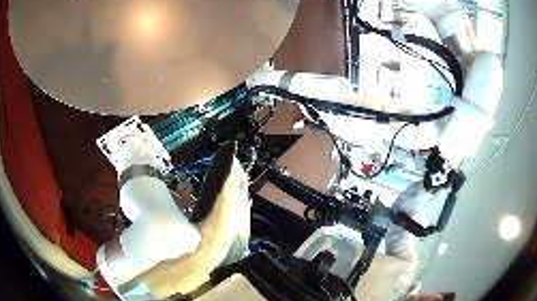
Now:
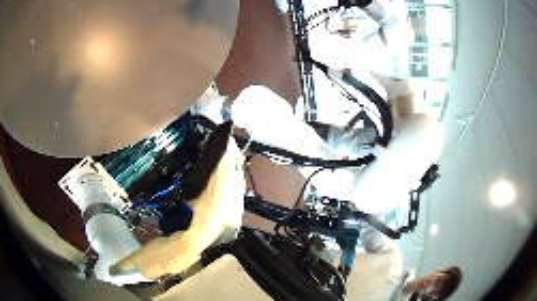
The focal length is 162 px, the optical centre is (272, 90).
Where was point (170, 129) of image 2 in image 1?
[223, 97]
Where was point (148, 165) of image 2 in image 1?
[197, 130]
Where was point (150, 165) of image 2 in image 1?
[199, 130]
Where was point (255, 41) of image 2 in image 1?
[304, 23]
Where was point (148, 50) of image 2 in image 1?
[214, 14]
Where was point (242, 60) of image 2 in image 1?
[290, 41]
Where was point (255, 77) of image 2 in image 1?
[301, 59]
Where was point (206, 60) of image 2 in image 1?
[268, 32]
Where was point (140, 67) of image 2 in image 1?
[204, 30]
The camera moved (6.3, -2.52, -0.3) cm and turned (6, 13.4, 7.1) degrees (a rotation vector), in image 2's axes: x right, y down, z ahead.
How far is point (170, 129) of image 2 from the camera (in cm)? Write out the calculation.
Same point in image 1: (223, 97)
Lens distortion: too large to triangulate
Estimated depth ≈ 44.2 cm
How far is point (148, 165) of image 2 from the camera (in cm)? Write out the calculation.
Same point in image 1: (197, 130)
Lens distortion: too large to triangulate
Estimated depth ≈ 36.5 cm
